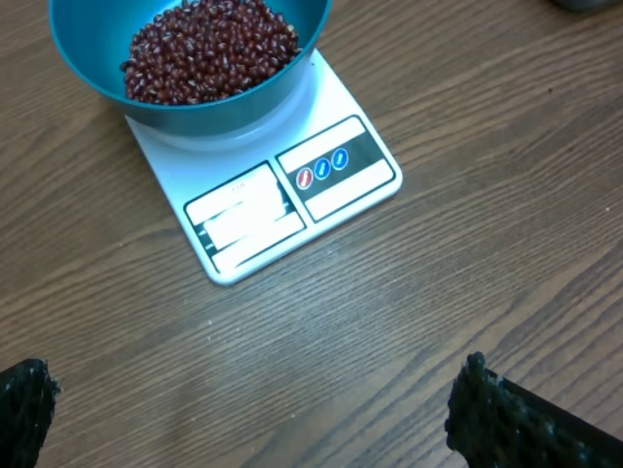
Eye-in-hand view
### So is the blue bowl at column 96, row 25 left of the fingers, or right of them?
Left.

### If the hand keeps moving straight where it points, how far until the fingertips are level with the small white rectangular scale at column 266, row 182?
8.2in.

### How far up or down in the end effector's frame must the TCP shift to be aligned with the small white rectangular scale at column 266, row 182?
1.0in down.

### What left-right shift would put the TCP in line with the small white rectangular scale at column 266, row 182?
0.2in right.

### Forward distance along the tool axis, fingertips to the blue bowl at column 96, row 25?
9.6in.

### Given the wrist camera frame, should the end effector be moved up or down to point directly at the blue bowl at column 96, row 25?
Up.

